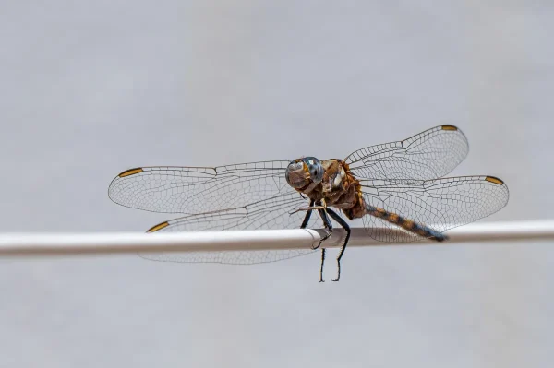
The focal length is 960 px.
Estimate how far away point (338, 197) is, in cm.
14.3
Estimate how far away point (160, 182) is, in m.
0.145
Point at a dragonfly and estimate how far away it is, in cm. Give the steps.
Position in the image: (319, 188)
Edges: (116, 202), (504, 183)
Apparent size = √((504 − 116)² + (202 − 183)²) = 388 px
True size ≈ 5.9 cm
Distance from the camera = focal length × true size ÷ apparent size = 960 × 5.9 ÷ 388 = 14.6 cm
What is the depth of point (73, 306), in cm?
19.3
